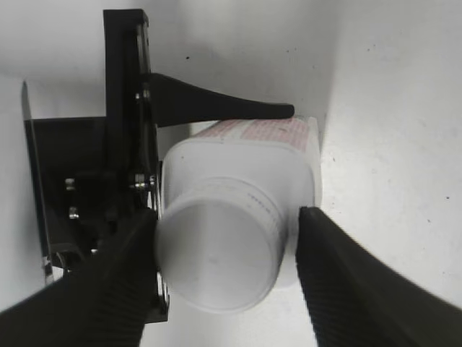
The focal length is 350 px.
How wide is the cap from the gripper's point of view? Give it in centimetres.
3.5 centimeters

